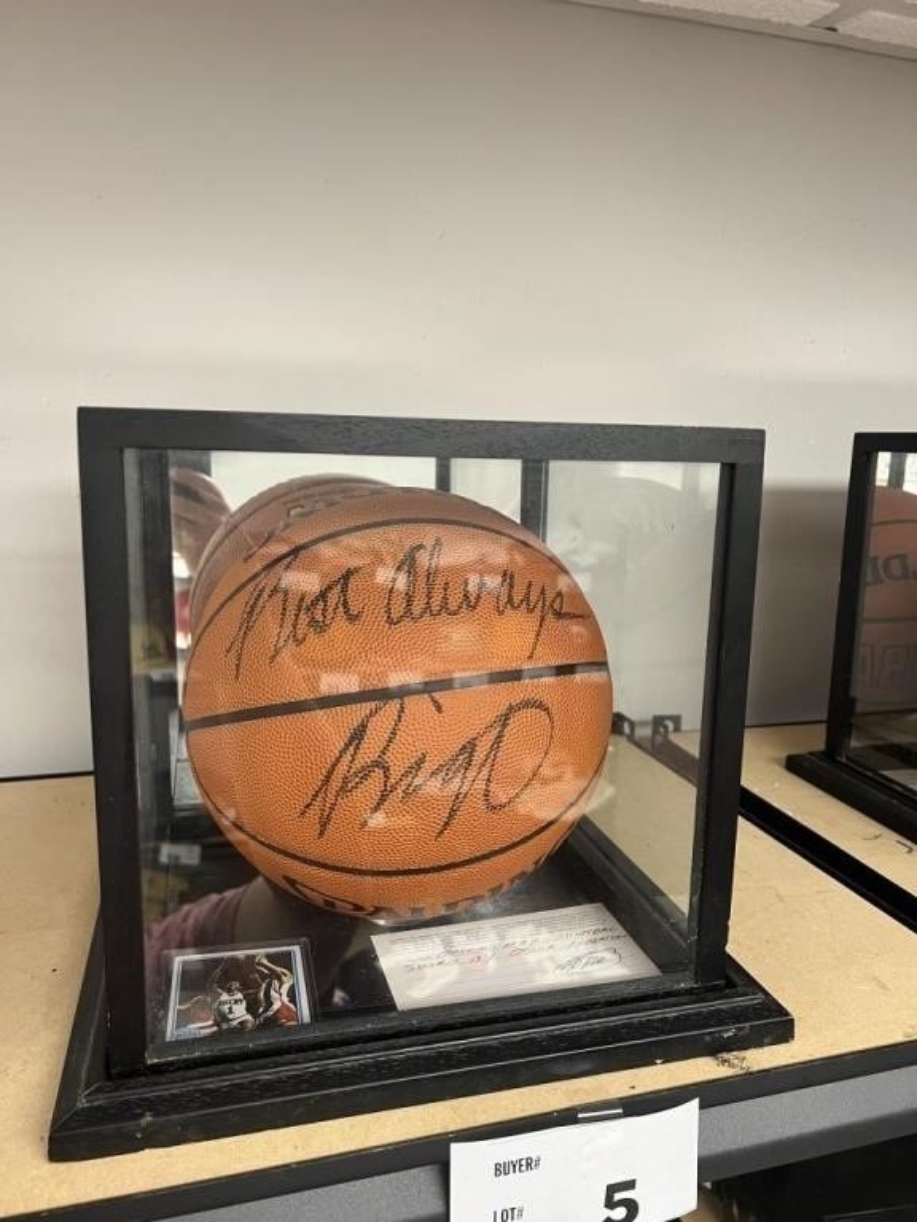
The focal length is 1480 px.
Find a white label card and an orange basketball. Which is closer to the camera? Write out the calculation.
White label card: at (510, 955), depth ≈ 77.7 cm
Orange basketball: at (394, 700), depth ≈ 69.7 cm
Comparison: 69.7 < 77.7
Closer to the camera: orange basketball
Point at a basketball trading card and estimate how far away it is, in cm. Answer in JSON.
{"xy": [239, 990], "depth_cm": 73.5}
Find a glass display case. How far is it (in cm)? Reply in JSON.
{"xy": [408, 759], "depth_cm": 70.1}
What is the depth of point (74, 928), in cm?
83.1
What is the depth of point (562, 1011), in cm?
74.0
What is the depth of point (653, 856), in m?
0.820
